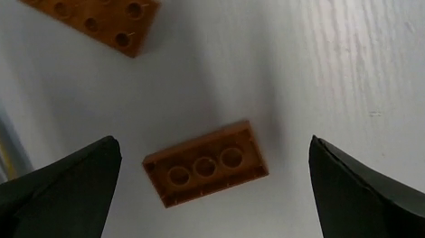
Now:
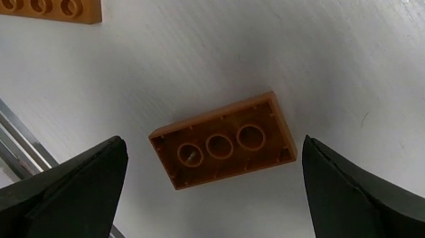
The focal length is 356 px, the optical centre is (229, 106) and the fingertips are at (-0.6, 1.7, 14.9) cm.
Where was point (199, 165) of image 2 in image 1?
[187, 184]
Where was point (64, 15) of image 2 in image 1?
[115, 44]
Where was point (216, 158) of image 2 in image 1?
[202, 177]
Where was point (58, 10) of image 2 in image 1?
[110, 37]
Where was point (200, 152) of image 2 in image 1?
[188, 174]
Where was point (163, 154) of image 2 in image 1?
[154, 177]
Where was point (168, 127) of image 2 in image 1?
[161, 153]
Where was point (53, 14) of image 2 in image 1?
[102, 37]
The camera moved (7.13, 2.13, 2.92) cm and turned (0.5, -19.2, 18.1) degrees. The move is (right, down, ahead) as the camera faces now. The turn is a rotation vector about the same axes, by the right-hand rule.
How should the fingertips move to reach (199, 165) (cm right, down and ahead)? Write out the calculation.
In image 1: (187, 184)
Lens distortion: small
With the camera's turn undone = (187, 184) rotated by (-0.5, 19.2, -18.1) degrees = (334, 180)
Parallax in x = 334 − 199 = 135 px
Pixels from centre = 334 − 229 = 105 px
Depth = (focal length × move right − pixels from centre × move ahead) ÷ parallax = (356 × 7.13 − 105 × 2.92) ÷ 135 = (2538.28 − 306.6) ÷ 135 = 2231.68 ÷ 135 = 16.5 cm
Right of the camera = (x − centre x) × depth ÷ focal length = (199 − 229) × 16.5 ÷ 356 = -1.4 cm
Down from the camera = (y − centre y) × depth ÷ focal length = (165 − 106) × 16.5 ÷ 356 = 2.7 cm
From the fingertips = (right, down, depth) − fingertips = (-1.4, 2.7, 16.5) − (-0.6, 1.7, 14.9) = (-0.8, 1.0, 1.6) cm
Is that point where the fingertips would close? no
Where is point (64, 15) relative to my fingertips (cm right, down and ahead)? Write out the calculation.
In image 1: (115, 44)
Lens distortion: small
With the camera's turn undone = (115, 44) rotated by (-0.5, 19.2, -18.1) degrees = (224, 69)
Parallax in x = 224 − 64 = 160 px
Pixels from centre = 224 − 229 = -5 px
Depth = (focal length × move right − pixels from centre × move ahead) ÷ parallax = (356 × 7.13 − (-5) × 2.92) ÷ 160 = (2538.28 − (-14.6)) ÷ 160 = 2552.88 ÷ 160 = 16.0 cm
Right of the camera = (x − centre x) × depth ÷ focal length = (64 − 229) × 16.0 ÷ 356 = -7.4 cm
Down from the camera = (y − centre y) × depth ÷ focal length = (15 − 106) × 16.0 ÷ 356 = -4.1 cm
From the fingertips = (right, down, depth) − fingertips = (-7.4, -4.1, 16.0) − (-0.6, 1.7, 14.9) = (-6.8, -5.8, 1.1) cm
Is that point where the fingertips would close? no
